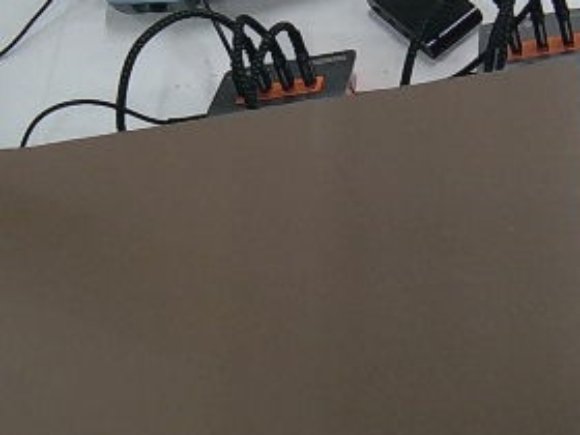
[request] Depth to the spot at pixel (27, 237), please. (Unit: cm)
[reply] 51.4 cm.
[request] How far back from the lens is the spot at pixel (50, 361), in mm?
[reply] 467 mm.
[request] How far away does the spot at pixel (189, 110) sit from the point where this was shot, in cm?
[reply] 66.6 cm.
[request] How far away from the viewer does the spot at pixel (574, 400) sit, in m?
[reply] 0.371 m.
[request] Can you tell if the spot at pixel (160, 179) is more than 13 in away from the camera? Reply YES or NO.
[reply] YES.
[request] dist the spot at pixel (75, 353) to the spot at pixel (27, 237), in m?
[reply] 0.082 m.
